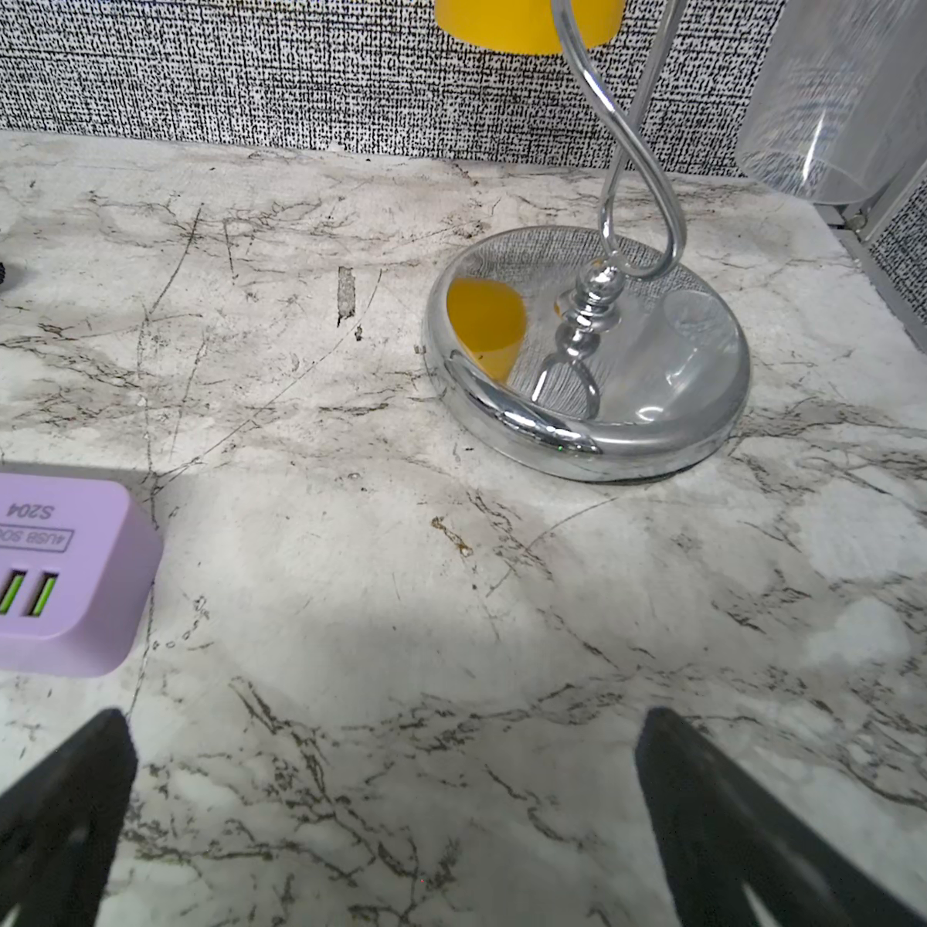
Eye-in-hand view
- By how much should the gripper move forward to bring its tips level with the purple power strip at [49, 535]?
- 65 mm
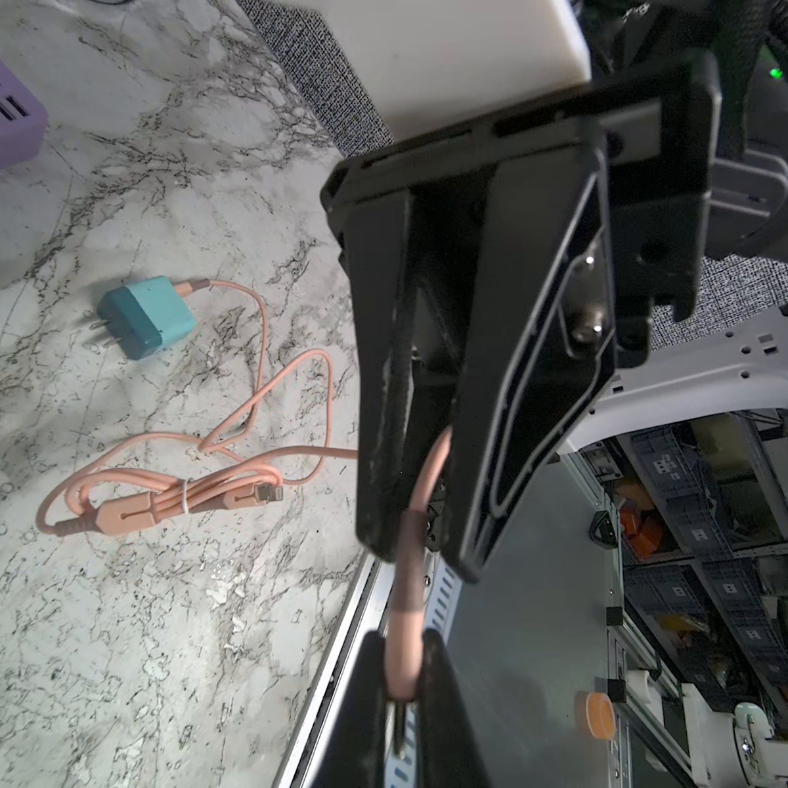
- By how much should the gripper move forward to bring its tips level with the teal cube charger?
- 216 mm
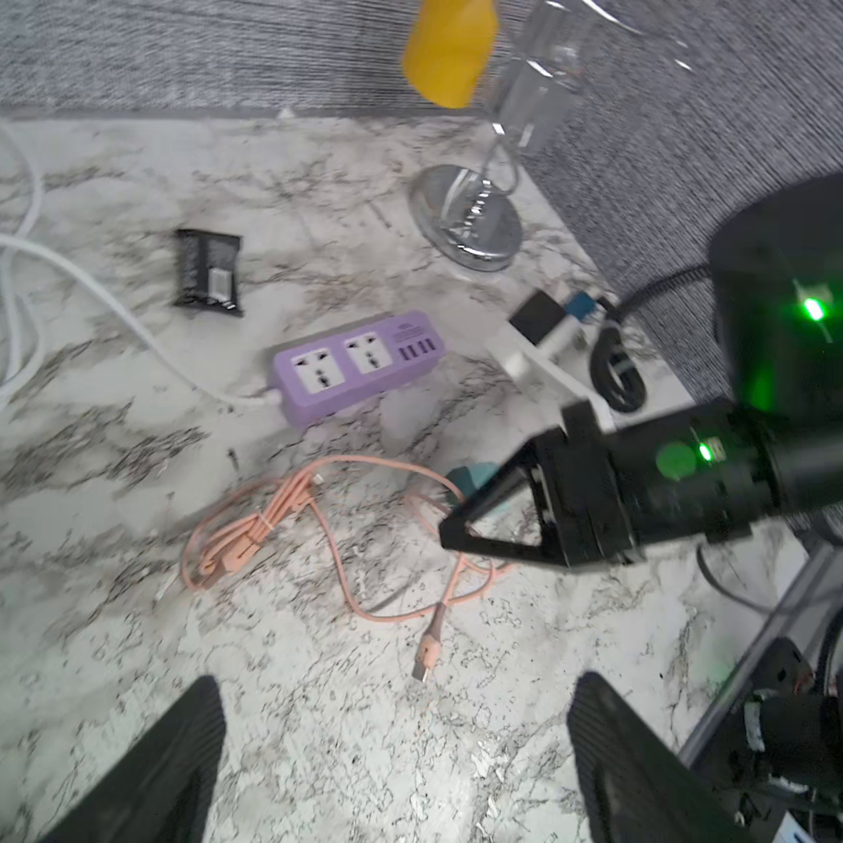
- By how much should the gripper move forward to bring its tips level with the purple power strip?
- 297 mm
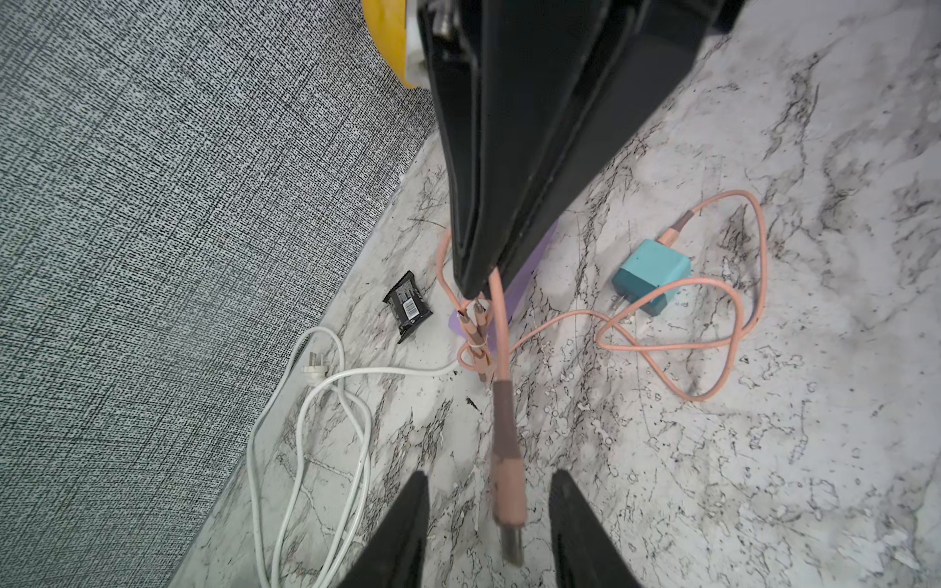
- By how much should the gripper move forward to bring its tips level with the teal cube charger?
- 174 mm
